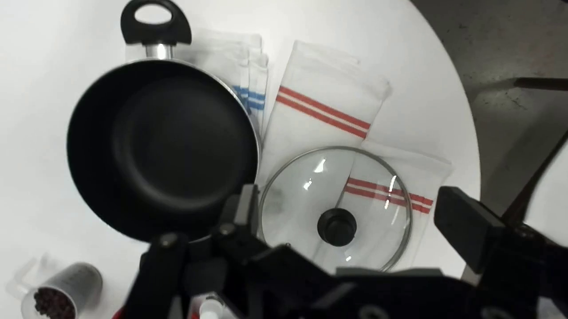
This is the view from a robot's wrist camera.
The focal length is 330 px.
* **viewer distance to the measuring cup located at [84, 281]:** 0.521 metres
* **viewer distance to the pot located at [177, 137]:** 0.498 metres
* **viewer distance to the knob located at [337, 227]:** 0.474 metres
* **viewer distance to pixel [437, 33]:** 1.213 metres
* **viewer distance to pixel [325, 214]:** 0.502 metres
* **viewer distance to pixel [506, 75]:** 1.235 metres
